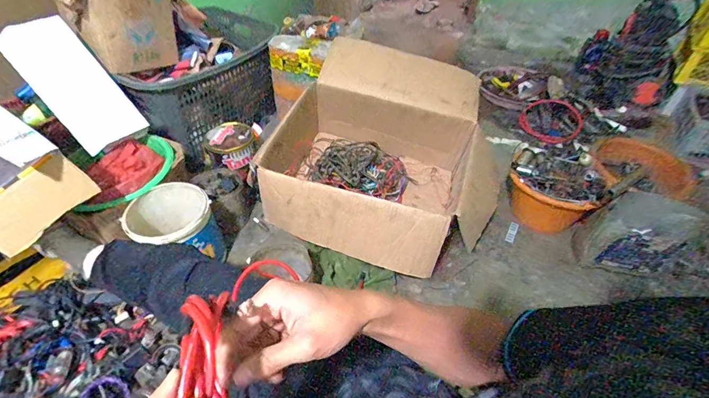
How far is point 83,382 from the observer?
66.1 centimetres

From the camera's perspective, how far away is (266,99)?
4.145 ft

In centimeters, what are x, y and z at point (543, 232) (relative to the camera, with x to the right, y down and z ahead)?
(49.6, 8.8, 95.0)

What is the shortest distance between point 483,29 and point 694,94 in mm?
829

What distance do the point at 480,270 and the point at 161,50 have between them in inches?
42.16

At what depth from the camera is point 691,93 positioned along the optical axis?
1.277 m

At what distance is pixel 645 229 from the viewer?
0.886 metres

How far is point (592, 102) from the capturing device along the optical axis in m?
1.445

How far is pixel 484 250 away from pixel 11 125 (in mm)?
1040

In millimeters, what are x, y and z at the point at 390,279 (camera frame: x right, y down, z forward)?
(88, 198, 891)

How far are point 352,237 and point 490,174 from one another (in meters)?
0.426

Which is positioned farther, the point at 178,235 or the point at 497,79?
the point at 497,79

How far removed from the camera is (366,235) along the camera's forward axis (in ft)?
2.743

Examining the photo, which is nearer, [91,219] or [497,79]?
[91,219]

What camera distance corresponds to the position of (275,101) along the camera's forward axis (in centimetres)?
127.6

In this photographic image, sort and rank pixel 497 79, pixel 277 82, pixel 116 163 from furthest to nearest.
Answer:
pixel 497 79 → pixel 277 82 → pixel 116 163

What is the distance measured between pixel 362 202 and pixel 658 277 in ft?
2.483

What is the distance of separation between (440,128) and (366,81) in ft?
0.847

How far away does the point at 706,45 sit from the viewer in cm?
114.8

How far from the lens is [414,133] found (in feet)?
3.531

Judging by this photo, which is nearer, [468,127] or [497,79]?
[468,127]

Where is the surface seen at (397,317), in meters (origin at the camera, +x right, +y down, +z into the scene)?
(0.041, 0.115, 0.350)

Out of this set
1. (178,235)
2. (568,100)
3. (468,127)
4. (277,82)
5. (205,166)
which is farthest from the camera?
(568,100)
